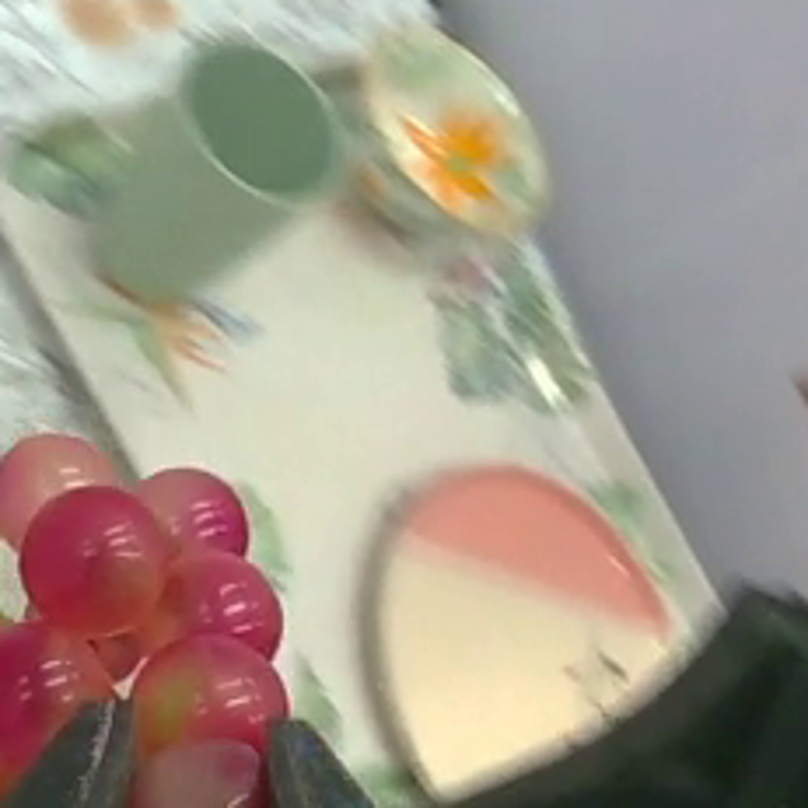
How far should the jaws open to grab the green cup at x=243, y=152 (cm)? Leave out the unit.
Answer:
7.1
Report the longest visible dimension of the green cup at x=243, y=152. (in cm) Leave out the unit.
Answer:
12.2
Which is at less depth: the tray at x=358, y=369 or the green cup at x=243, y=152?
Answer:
green cup
